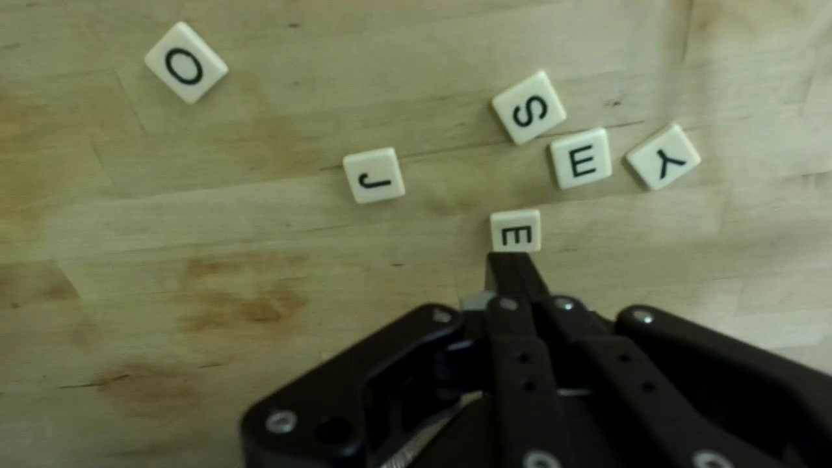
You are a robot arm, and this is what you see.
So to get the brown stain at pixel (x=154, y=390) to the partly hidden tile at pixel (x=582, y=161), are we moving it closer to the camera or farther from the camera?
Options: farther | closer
closer
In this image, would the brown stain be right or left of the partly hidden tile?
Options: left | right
left
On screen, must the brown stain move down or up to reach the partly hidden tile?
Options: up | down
up
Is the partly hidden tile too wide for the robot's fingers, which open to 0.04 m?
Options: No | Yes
No
